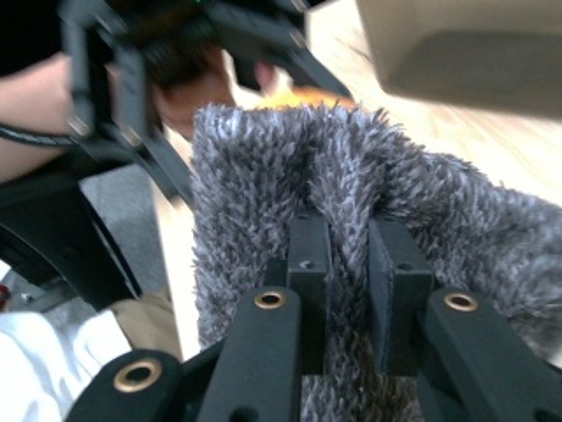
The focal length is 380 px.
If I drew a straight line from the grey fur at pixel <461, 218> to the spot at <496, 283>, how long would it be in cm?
Estimated: 2.0 cm.
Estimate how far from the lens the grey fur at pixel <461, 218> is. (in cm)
That's 10.0 cm.
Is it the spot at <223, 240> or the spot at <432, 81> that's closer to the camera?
The spot at <223, 240> is nearer.
